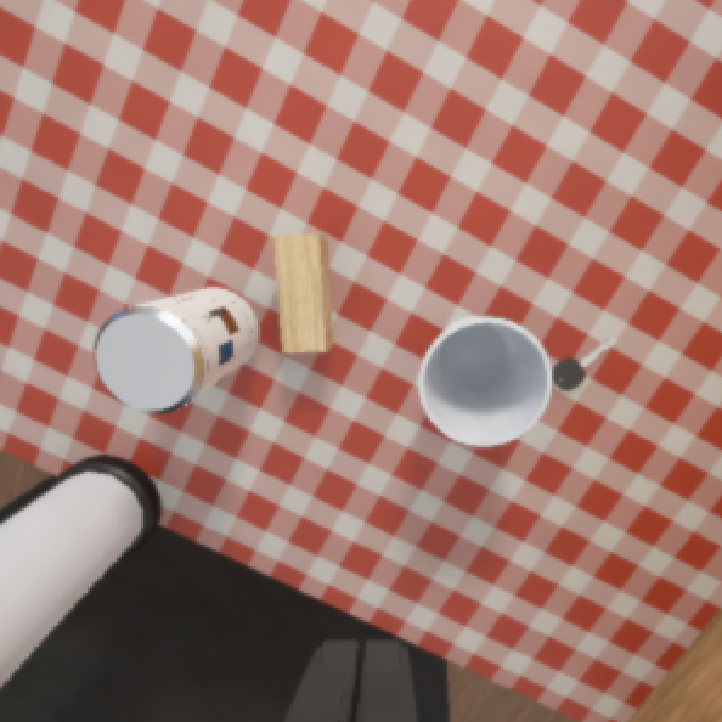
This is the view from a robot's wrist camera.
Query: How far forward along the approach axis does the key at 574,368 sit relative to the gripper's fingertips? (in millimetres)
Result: 333 millimetres
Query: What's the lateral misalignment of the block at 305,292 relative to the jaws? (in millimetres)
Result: left by 66 millimetres
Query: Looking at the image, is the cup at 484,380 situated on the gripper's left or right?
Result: right
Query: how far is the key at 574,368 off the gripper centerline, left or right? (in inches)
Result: right by 5.5 inches
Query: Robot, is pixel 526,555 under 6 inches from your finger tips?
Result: no
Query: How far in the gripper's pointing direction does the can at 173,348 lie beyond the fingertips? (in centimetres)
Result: 22.1 centimetres
